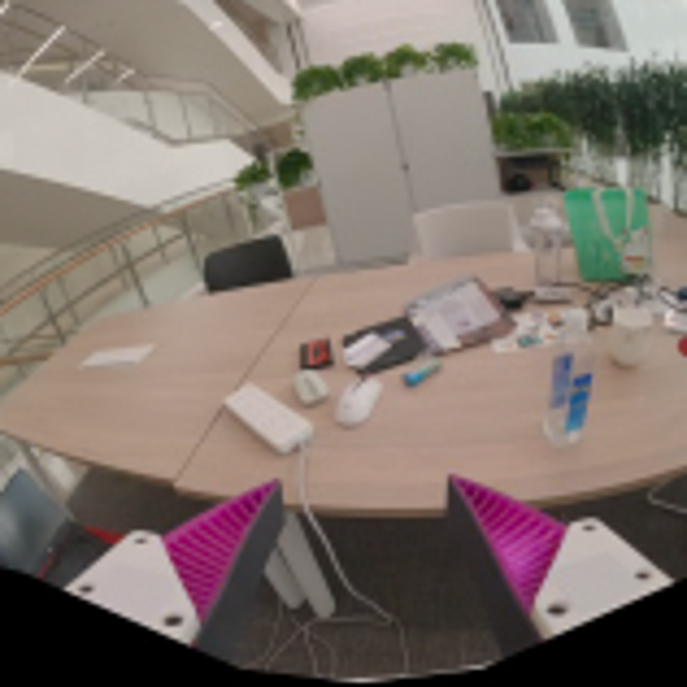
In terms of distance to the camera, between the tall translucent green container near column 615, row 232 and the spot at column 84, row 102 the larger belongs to the spot at column 84, row 102.
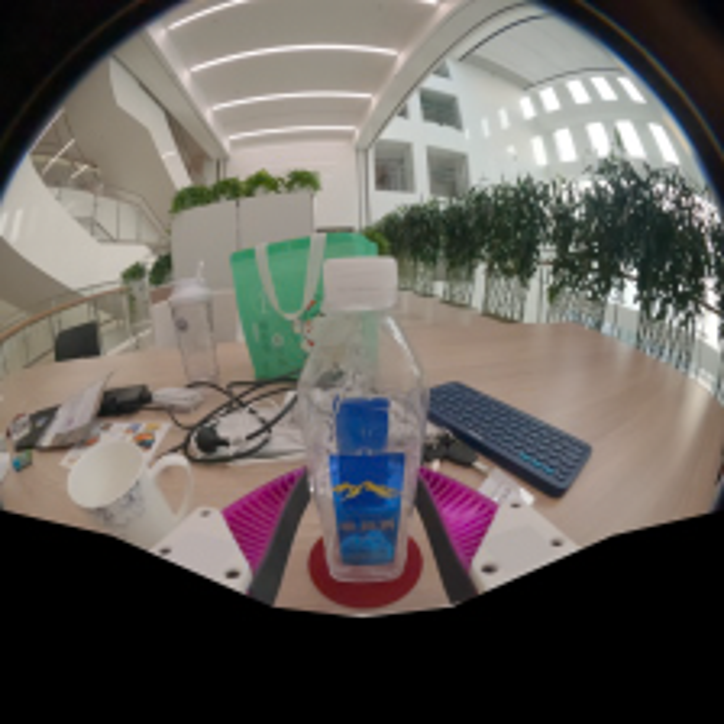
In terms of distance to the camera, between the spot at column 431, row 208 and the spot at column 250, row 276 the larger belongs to the spot at column 431, row 208.
